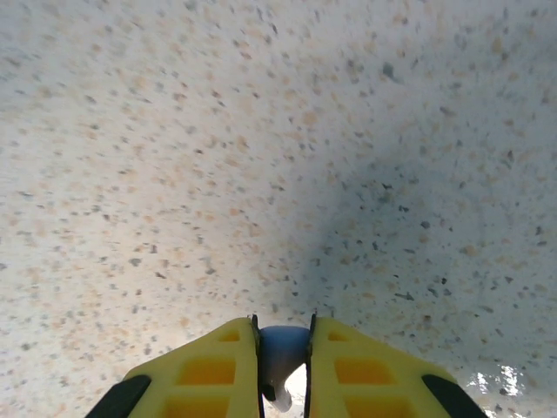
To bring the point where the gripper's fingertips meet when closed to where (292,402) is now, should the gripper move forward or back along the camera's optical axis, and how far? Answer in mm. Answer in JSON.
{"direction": "forward", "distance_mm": 22}

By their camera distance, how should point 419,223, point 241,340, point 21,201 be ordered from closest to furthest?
point 241,340, point 419,223, point 21,201

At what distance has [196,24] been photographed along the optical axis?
118 mm

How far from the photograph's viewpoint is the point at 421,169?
0.330 ft

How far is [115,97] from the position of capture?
129 mm

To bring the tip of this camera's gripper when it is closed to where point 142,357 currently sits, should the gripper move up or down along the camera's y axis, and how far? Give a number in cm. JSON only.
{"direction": "down", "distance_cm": 2.2}

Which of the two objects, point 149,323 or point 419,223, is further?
point 149,323

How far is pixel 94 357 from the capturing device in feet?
0.451

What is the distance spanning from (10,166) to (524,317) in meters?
0.197

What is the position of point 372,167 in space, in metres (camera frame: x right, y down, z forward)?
(0.029, -0.014, 0.104)

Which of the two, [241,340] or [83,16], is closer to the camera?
[241,340]

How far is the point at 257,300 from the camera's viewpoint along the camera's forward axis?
0.117 meters

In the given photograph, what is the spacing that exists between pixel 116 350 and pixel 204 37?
12.3 cm

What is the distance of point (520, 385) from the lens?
0.096m

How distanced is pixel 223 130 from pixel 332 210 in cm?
4.6

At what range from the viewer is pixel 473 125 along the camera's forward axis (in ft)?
0.316

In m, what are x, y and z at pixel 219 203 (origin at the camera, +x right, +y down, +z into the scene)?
(-0.021, -0.003, 0.119)

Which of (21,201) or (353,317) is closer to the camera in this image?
(353,317)

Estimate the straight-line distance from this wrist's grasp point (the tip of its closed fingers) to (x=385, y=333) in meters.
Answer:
0.034

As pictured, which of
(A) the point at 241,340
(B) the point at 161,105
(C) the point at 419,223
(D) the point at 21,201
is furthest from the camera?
(D) the point at 21,201

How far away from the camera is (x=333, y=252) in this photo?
10.9 cm

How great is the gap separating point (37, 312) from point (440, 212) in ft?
0.536

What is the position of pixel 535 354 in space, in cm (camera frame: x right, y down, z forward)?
(7.2, 4.0, 9.5)

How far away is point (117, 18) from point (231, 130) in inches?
2.50

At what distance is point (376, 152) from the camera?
104mm

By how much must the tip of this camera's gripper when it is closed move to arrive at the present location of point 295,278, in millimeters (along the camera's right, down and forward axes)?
(4, -13, 20)

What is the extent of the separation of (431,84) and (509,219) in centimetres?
4.5
